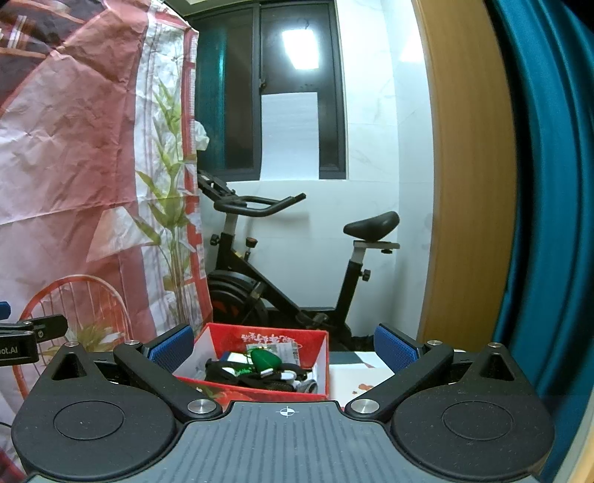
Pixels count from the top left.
Less than 1.6 meters between the lens and the point at (454, 242)? Reply YES or NO. Answer: YES
I wonder if the point at (320, 67) is further away from the camera than the point at (94, 378). Reply YES or NO. Answer: YES
Tell which is farther away: the point at (61, 174) or the point at (297, 148). Answer: the point at (297, 148)
Find the depth of the point at (408, 290). (Unit: meters) Answer: around 1.107 meters
Now find how far the point at (320, 67) is from the point at (297, 148). (Unit: meters) Answer: around 0.522 meters
The point at (260, 27) — depth, in meters? Answer: around 1.285 meters
What's the distance between the point at (260, 27) and the point at (94, 378), in meters? Answer: around 1.930 meters
